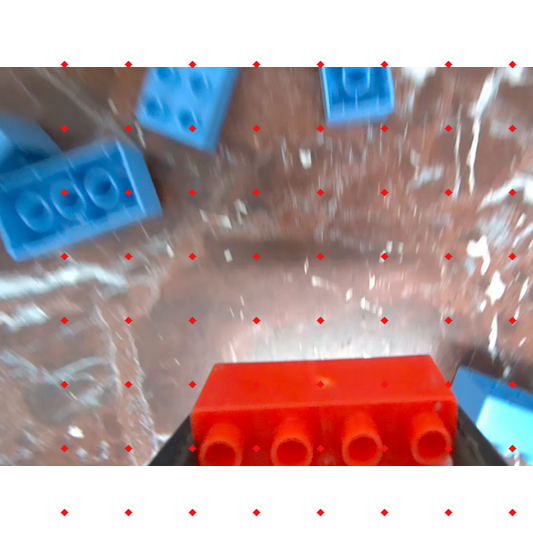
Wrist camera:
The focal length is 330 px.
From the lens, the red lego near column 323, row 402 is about 7.7 cm away.
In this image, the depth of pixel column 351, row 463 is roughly 7.4 cm.
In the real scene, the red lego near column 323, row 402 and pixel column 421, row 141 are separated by 14.3 cm, point to point.
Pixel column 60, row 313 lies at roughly 20.3 cm from the camera.
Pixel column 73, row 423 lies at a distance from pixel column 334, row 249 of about 17.0 cm.
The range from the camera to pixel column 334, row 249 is 17.6 cm.
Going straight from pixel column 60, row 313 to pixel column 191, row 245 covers 7.9 cm.
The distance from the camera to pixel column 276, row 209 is 17.7 cm.
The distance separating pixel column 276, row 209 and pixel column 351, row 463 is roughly 12.6 cm.
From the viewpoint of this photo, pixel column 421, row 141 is 16.0 cm away.
